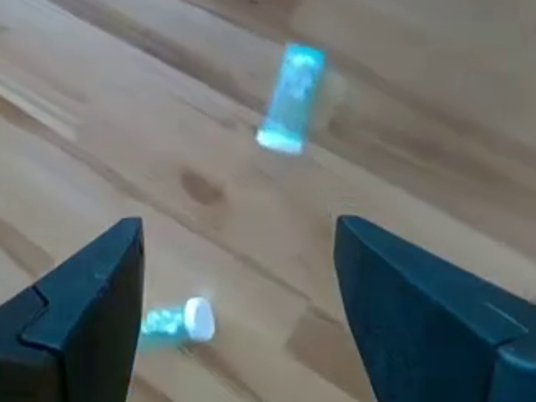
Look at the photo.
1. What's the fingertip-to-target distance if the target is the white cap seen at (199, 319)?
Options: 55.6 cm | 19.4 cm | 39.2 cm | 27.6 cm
27.6 cm
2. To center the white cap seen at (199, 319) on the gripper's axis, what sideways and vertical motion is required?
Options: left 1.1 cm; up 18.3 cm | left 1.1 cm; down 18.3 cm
left 1.1 cm; down 18.3 cm
